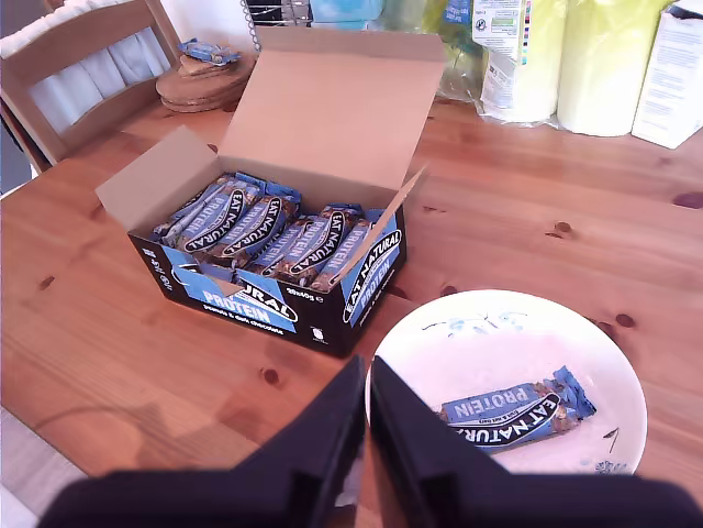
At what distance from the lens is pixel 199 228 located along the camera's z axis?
513mm

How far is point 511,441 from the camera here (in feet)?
1.160

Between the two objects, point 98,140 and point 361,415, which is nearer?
point 361,415

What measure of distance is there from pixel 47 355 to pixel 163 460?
0.659 feet

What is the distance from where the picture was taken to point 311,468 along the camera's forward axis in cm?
7.7

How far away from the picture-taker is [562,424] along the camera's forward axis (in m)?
0.358

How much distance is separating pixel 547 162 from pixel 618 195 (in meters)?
0.099

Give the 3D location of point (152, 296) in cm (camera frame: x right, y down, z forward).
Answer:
(-22.9, 3.3, 55.3)

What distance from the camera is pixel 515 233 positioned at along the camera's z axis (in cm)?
53.7

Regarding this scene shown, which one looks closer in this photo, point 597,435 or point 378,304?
point 597,435

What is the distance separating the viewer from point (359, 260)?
0.389 meters

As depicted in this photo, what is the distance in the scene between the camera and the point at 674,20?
51.4 cm

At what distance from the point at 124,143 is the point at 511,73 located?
626 mm

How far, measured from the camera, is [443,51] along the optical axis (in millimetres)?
483

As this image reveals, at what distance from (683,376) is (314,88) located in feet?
1.443

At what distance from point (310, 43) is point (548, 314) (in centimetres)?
37.9

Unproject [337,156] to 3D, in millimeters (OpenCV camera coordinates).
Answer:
(-21, -112, 507)

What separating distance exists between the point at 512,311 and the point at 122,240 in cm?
48.8

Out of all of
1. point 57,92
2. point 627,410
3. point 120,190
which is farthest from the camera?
point 57,92

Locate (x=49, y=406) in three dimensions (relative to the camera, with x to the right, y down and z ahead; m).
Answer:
(-0.288, 0.130, 0.465)

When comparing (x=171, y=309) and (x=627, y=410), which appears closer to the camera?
(x=627, y=410)

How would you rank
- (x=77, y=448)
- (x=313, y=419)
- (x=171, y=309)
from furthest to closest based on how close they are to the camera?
(x=171, y=309)
(x=77, y=448)
(x=313, y=419)

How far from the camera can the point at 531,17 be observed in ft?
1.862
